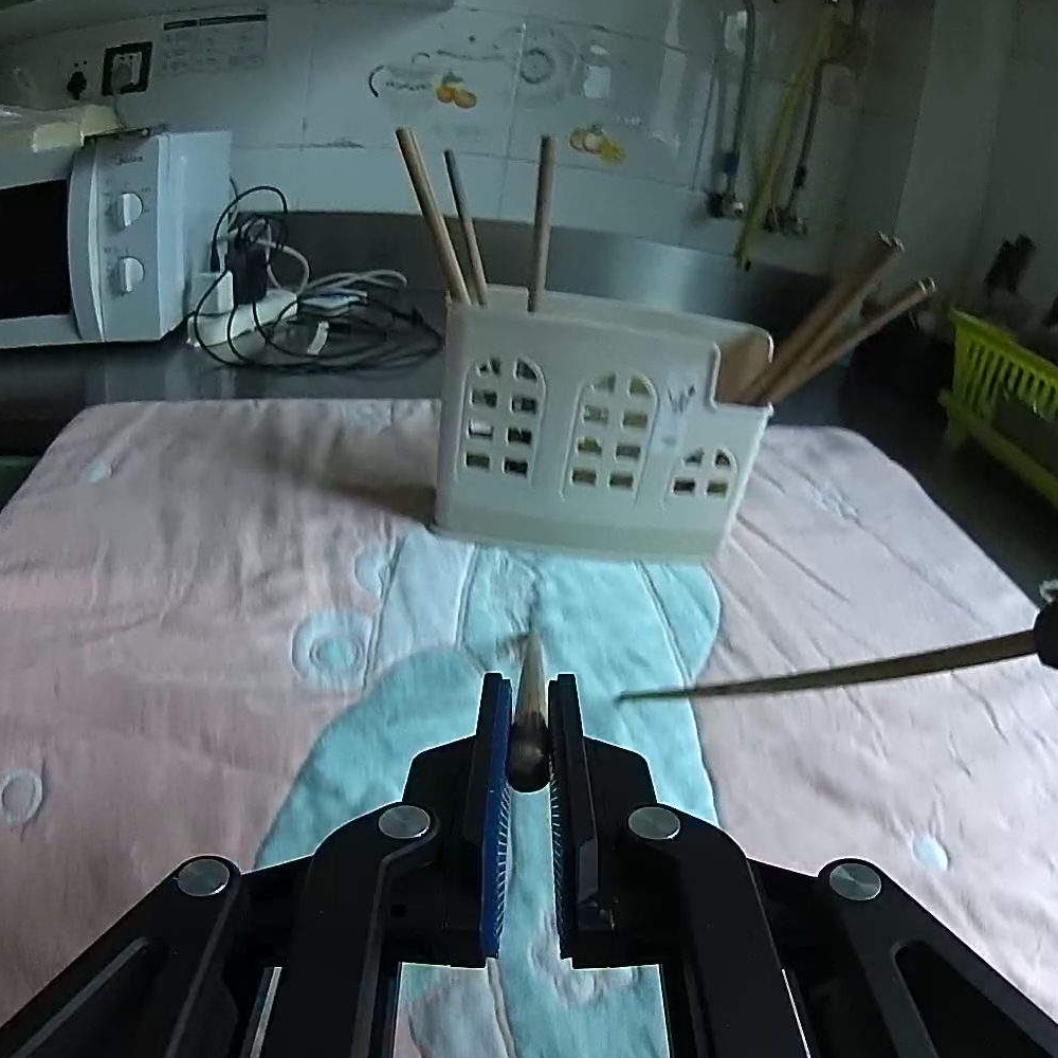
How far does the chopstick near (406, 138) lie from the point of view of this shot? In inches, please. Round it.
11 in

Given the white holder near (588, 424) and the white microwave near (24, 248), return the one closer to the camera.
the white holder

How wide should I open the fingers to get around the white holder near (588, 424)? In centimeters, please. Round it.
19 cm

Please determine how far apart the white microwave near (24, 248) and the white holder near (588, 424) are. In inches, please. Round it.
27 in

